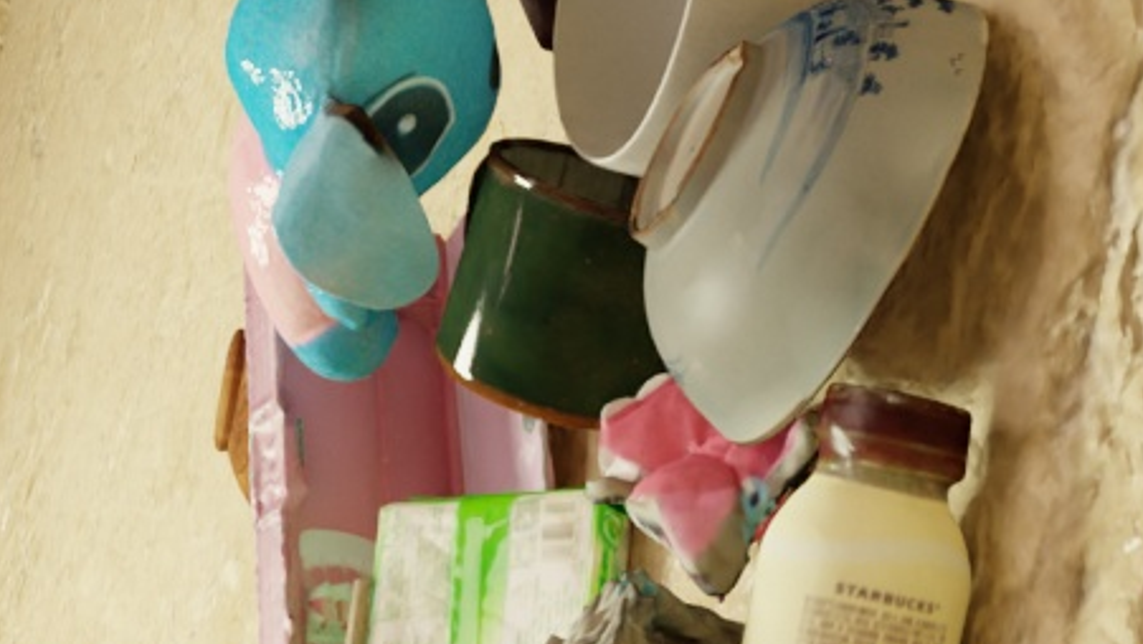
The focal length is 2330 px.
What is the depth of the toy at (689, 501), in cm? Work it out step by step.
Endpoints: (602, 410), (771, 513)
True span ≈ 6.2 cm
Span in the image = √((771 − 602)² + (513 − 410)²) = 198 px
Depth = focal length × true span / span in the image = 2330 × 6.2 / 198 = 73.0 cm
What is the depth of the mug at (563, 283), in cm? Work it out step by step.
Endpoints: (550, 141), (550, 424)
True span ≈ 10.1 cm
Span in the image = 424 − 141 = 283 px
Depth = focal length × true span / span in the image = 2330 × 10.1 / 283 = 83.2 cm
